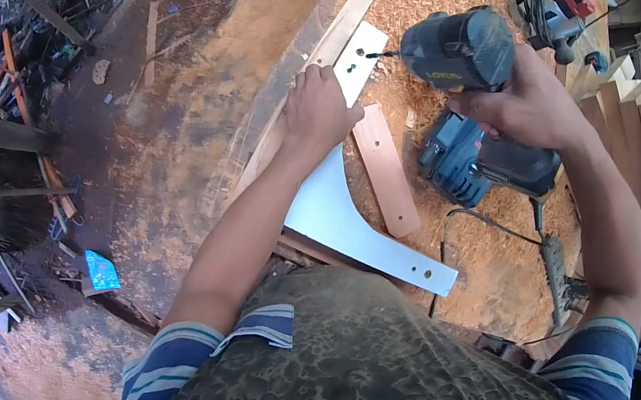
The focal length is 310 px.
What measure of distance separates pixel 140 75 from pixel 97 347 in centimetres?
146.9

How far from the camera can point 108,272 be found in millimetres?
1205

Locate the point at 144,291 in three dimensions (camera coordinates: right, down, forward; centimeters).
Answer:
(-85.2, 46.1, 126.3)

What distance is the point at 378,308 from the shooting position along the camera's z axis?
339 millimetres

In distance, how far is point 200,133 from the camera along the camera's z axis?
1235 millimetres

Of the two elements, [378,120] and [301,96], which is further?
[378,120]

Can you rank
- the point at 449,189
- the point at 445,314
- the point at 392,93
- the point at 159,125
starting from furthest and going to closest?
the point at 159,125 > the point at 445,314 > the point at 392,93 > the point at 449,189

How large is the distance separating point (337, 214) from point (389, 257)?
10.9 centimetres

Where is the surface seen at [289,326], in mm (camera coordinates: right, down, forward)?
(-30, 121, 276)

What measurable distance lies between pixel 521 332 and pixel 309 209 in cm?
68.2

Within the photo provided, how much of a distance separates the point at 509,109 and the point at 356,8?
400 mm

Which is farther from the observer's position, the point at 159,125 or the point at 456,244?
the point at 159,125

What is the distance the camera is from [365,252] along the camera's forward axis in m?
0.454

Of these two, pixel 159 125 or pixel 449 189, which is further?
pixel 159 125

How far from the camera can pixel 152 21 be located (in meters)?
1.127

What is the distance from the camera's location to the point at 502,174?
31.0cm

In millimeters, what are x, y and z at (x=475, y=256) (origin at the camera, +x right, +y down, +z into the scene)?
(318, 122, 569)

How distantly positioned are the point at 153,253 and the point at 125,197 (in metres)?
0.286

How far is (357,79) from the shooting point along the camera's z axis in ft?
1.418

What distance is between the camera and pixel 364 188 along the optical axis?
1.683 feet

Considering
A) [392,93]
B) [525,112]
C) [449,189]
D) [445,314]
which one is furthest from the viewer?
[445,314]

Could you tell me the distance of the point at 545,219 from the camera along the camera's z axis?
57.7 cm

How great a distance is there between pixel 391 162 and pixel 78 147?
56.73 inches
